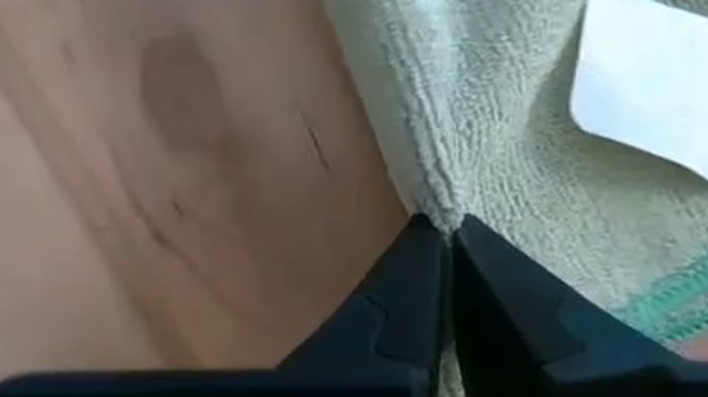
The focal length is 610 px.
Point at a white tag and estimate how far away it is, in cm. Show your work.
Position in the image: (678, 89)
Edges: (651, 154), (698, 15)
Size in the image = √((698 - 651)² + (154 - 15)²) = 147 px
True size ≈ 3.2 cm
Depth = focal length × true size / size in the image = 610 × 3.2 / 147 = 13.3 cm
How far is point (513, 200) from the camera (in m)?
0.126
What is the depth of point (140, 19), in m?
0.127
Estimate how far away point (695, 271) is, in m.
0.132
